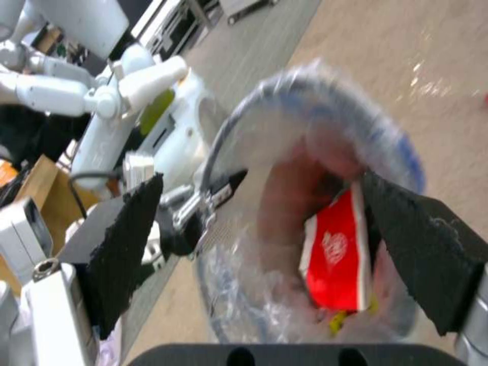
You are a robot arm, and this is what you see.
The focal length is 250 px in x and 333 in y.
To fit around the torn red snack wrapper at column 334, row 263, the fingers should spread 101 millimeters.
